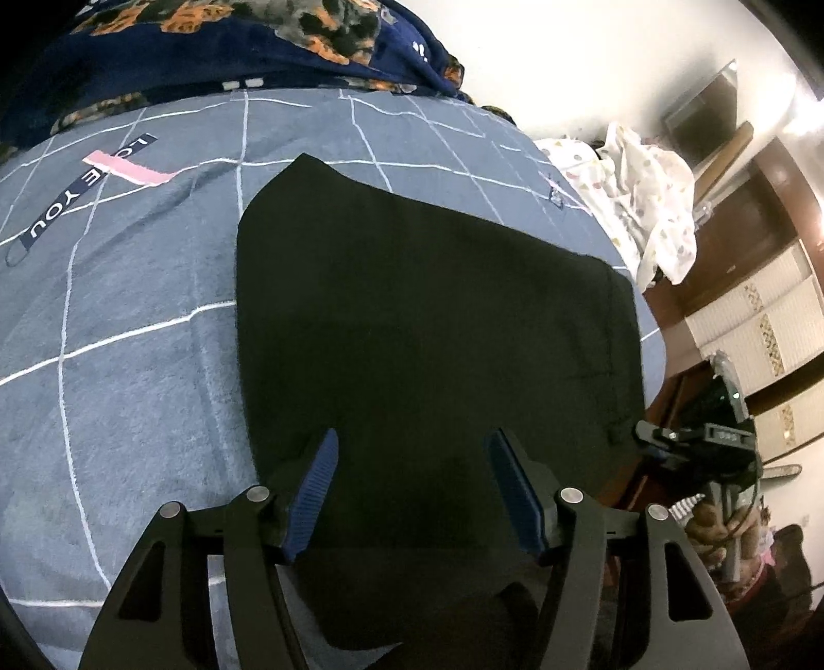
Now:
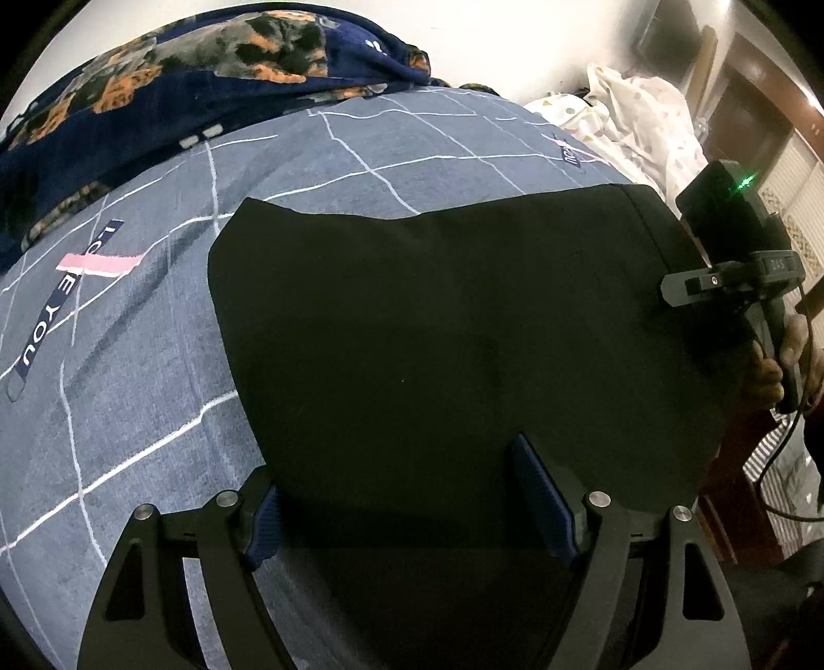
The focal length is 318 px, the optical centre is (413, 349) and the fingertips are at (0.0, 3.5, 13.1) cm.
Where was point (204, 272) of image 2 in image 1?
[225, 206]
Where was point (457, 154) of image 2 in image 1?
[453, 168]
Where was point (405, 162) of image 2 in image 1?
[406, 164]
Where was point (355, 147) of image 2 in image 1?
[369, 138]
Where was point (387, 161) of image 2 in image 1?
[391, 158]
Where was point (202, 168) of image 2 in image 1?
[238, 115]
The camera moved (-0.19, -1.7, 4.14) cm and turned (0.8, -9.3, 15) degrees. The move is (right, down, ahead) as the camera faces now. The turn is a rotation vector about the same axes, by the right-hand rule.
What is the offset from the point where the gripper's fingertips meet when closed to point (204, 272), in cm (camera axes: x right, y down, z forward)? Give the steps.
In image 1: (225, 206)
Lens distortion: too large to triangulate
Estimated depth ≈ 14.7 cm
Right of the camera ≈ -11.7 cm
Down from the camera ≈ -4.3 cm
Offset = (right, down, depth) - fingertips = (-11.7, -4.3, 14.7) - (0.0, 3.5, 13.1) = (-11.7, -7.8, 1.6) cm
Would closing now pinch that exact spot? no
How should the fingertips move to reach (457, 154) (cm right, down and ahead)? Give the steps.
In image 1: (453, 168)
Lens distortion: too large to triangulate
Estimated depth ≈ 26.8 cm
Right of the camera ≈ 4.3 cm
Down from the camera ≈ -19.1 cm
Offset = (right, down, depth) - fingertips = (4.3, -19.1, 26.8) - (0.0, 3.5, 13.1) = (4.3, -22.6, 13.7) cm
Would closing now pinch that exact spot? no
